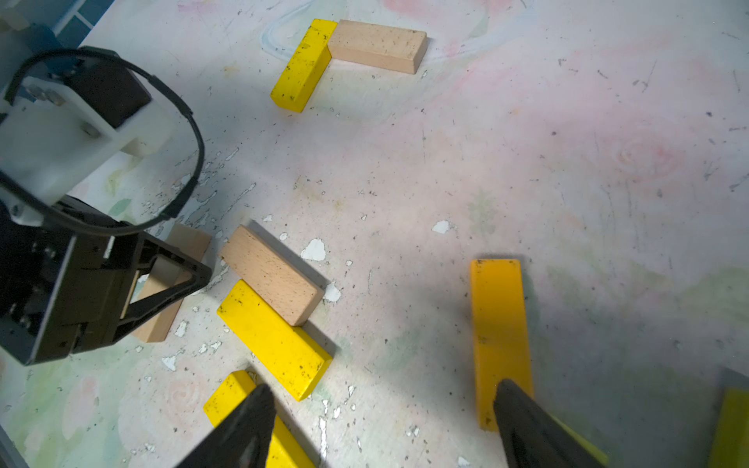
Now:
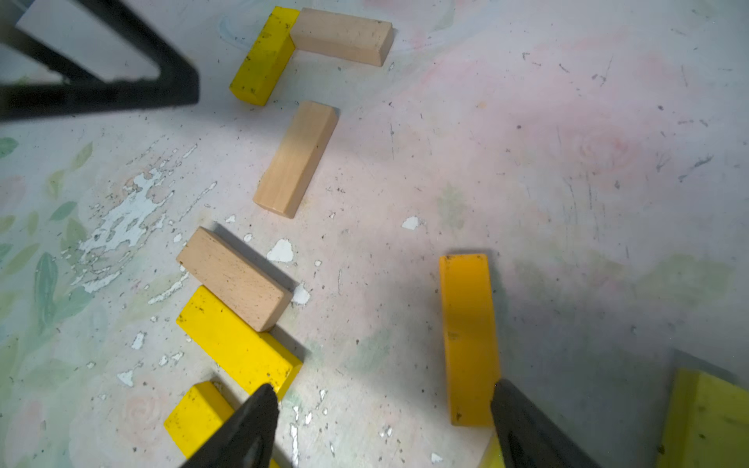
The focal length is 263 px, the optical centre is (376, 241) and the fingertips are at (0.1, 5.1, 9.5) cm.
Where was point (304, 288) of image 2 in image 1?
[336, 286]
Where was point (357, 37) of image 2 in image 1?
[391, 46]
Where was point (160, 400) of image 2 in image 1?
[200, 385]
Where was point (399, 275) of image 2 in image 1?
[429, 278]
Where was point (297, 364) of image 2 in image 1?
[327, 359]
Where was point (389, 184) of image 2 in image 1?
[420, 188]
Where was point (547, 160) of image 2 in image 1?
[584, 166]
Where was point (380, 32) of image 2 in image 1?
[414, 41]
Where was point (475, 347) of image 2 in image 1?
[505, 353]
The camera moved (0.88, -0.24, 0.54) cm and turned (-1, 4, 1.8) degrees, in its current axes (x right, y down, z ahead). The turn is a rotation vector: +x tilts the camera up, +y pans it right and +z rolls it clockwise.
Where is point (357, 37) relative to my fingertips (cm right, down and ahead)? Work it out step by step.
Match in image 1: (391, 46)
Lens distortion: small
With the camera's turn undone = (391, 46) rotated by (1, -4, -1.8) degrees = (366, 39)
Parallax in x = 366 - 357 = 9 px, too small to triangulate
Depth ≈ 22.6 cm
Right of the camera ≈ -1.7 cm
Down from the camera ≈ -16.4 cm
From the fingertips = (right, down, depth) - fingertips = (-1.7, -16.4, 22.6) - (0.1, 5.1, 9.5) = (-1.8, -21.5, 13.1) cm
Between the fingers? no
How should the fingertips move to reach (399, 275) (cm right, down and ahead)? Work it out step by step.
Match in image 1: (429, 278)
Lens distortion: small
With the camera's turn undone = (429, 278) rotated by (1, -4, -1.8) degrees = (411, 272)
Parallax in x = 411 - 399 = 12 px
Pixels from centre = 411 - 376 = 35 px
Depth = (focal length * move right - pixels from centre * move ahead) / parallax = (263 * 0.88 - 35 * 0.54) / 12 = (231.44 - 18.9) / 12 = 212.54 / 12 = 17.7 cm
Right of the camera ≈ 1.5 cm
Down from the camera ≈ 2.1 cm
From the fingertips = (right, down, depth) - fingertips = (1.5, 2.1, 17.7) - (0.1, 5.1, 9.5) = (1.4, -3.0, 8.2) cm
Between the fingers? no
